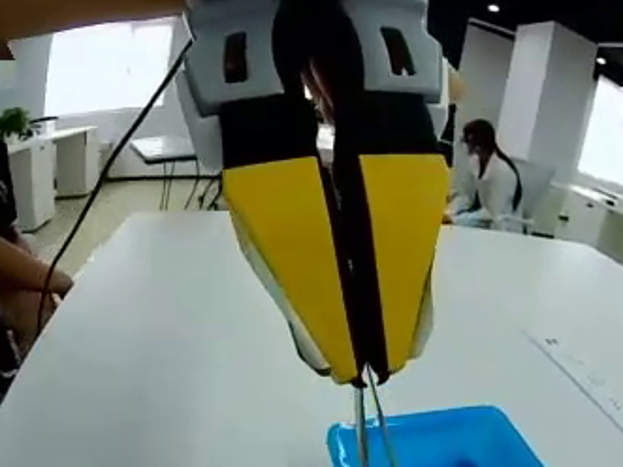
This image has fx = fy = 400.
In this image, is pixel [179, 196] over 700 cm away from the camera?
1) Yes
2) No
2

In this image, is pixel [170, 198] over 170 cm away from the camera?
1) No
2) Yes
2

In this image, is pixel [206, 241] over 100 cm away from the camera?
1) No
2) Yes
1

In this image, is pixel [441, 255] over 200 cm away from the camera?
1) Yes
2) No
2

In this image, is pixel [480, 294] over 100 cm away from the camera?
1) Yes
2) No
2

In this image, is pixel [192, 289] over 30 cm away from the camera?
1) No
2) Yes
2

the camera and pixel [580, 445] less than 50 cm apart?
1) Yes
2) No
1

